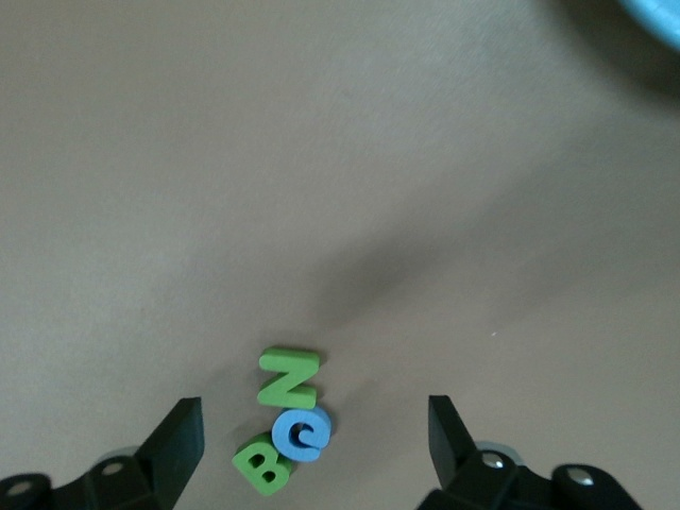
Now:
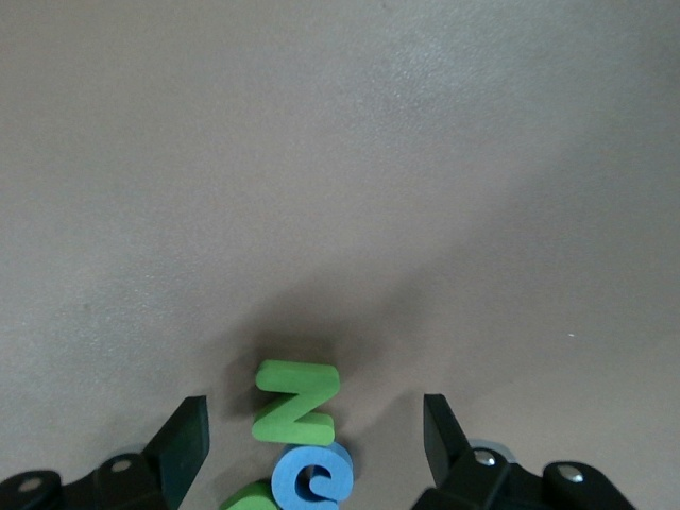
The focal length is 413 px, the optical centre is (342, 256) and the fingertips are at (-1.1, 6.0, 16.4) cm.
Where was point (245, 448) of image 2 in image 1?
[254, 409]
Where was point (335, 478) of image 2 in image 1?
[316, 432]
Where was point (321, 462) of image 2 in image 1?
[306, 421]
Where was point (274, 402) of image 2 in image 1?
[273, 377]
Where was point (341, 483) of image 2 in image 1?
[321, 436]
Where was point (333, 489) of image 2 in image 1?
[315, 439]
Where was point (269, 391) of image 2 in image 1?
[268, 370]
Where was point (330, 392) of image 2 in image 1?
[312, 371]
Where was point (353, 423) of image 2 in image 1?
[331, 393]
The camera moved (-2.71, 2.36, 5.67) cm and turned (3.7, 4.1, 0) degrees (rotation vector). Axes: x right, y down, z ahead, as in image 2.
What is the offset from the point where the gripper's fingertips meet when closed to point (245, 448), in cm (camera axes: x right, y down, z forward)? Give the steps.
Same point in image 1: (254, 409)
Lens distortion: small
With the camera's turn undone = (254, 409) rotated by (-3.7, -4.1, 0) degrees = (220, 443)
Shift in x = 220 - 245 = -25 px
Pixels from centre = 220 - 342 = -122 px
Depth = (focal length · move right - pixels from centre · move ahead) / shift = (413 · (-2.71) - (-122) · 5.67) / (-25) = (-1119.23 - (-691.74)) / (-25) = -427.49 / (-25) = 17.1 cm
Right of the camera = (x - centre x) · depth / focal length = (245 - 342) · 17.1 / 413 = -4.0 cm
Down from the camera = (y - centre y) · depth / focal length = (448 - 256) · 17.1 / 413 = 7.9 cm
From the fingertips = (right, down, depth) - fingertips = (-4.0, 7.9, 17.1) - (-1.1, 6.0, 16.4) = (-2.9, 1.9, 0.7) cm
Between the fingers? no
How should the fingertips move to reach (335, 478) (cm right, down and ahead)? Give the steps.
Same point in image 1: (316, 432)
Lens distortion: small
With the camera's turn undone = (316, 432) rotated by (-3.7, -4.1, 0) degrees = (285, 466)
Shift in x = 285 - 335 = -50 px
Pixels from centre = 285 - 342 = -57 px
Depth = (focal length · move right - pixels from centre · move ahead) / shift = (413 · (-2.71) - (-57) · 5.67) / (-50) = (-1119.23 - (-323.19)) / (-50) = -796.04 / (-50) = 15.9 cm
Right of the camera = (x - centre x) · depth / focal length = (335 - 342) · 15.9 / 413 = -0.3 cm
Down from the camera = (y - centre y) · depth / focal length = (478 - 256) · 15.9 / 413 = 8.5 cm
From the fingertips = (right, down, depth) - fingertips = (-0.3, 8.5, 15.9) - (-1.1, 6.0, 16.4) = (0.8, 2.5, -0.5) cm
Between the fingers? no
